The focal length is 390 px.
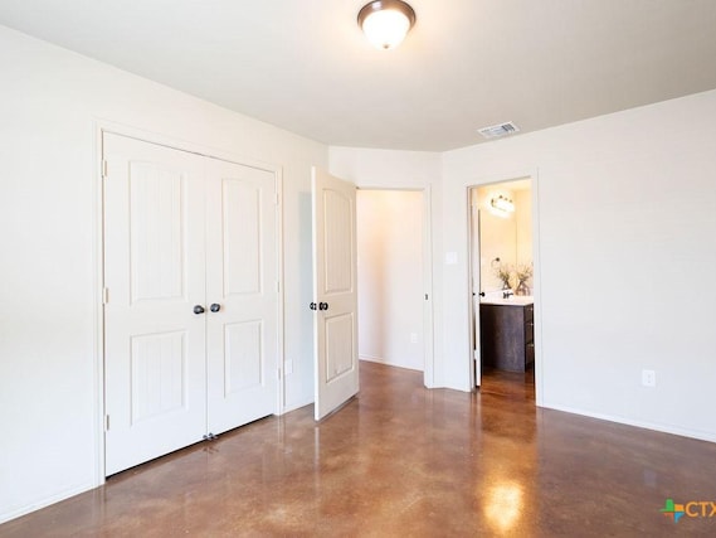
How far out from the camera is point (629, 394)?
285cm

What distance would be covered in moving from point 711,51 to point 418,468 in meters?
2.89

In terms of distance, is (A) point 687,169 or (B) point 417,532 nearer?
(B) point 417,532

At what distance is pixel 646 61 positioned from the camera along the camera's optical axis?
217 cm

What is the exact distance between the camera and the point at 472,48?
2065mm

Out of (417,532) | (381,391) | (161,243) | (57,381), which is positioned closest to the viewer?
(417,532)

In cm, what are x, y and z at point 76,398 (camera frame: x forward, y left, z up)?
(216, 153, -71)

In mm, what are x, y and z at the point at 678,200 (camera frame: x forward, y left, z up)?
(2644, -2270, 480)

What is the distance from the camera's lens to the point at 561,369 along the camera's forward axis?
3.18m

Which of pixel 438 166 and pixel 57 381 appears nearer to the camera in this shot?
pixel 57 381

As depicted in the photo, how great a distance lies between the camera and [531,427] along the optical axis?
9.34 feet

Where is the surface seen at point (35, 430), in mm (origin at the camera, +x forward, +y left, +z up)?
(2025, 1629, -817)

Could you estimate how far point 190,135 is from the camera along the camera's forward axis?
8.84 ft

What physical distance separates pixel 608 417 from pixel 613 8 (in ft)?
9.07

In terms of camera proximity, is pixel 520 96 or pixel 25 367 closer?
pixel 25 367

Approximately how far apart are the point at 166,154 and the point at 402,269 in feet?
9.66

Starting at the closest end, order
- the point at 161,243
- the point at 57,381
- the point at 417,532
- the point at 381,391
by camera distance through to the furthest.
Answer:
the point at 417,532 → the point at 57,381 → the point at 161,243 → the point at 381,391

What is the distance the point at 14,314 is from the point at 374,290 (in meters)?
3.62

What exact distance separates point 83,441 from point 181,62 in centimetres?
220

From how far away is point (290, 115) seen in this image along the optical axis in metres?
3.00

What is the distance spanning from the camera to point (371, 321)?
507 centimetres

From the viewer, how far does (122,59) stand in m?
2.25

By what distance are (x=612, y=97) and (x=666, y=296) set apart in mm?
1464
